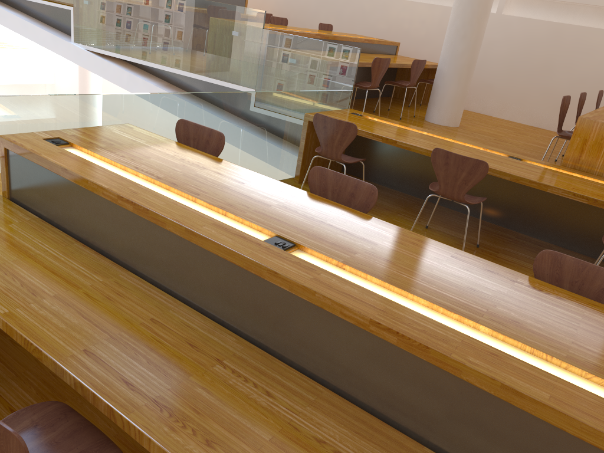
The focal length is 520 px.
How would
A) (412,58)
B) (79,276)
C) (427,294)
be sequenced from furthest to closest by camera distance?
(412,58) → (79,276) → (427,294)

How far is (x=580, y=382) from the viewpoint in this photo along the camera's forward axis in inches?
56.4

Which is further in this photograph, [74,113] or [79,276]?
[74,113]

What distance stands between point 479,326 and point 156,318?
1.11 metres

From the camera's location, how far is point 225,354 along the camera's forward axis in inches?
69.4

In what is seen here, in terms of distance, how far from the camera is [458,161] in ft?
11.1

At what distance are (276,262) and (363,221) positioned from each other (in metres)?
0.61

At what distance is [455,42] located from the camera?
5.96m

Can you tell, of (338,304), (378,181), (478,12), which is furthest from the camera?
(478,12)

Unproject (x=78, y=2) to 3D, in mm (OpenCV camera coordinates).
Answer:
(-2741, -2741, 6406)

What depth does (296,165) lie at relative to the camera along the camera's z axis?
4.63 metres

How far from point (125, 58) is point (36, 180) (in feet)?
14.0

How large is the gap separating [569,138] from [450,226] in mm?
1317

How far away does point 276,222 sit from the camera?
2086 millimetres

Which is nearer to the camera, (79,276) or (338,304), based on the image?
(338,304)

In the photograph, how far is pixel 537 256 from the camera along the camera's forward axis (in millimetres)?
2043

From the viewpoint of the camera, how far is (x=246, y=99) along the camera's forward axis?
152 inches

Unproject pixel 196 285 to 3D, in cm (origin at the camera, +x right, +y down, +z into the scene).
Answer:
(-40, 22, 197)

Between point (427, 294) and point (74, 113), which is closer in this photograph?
point (427, 294)

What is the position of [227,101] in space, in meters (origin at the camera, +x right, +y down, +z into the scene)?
(-0.53, -0.89, 3.73)

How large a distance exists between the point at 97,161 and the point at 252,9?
333 centimetres

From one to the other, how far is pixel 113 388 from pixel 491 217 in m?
3.60

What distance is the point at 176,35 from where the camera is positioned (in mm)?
5769
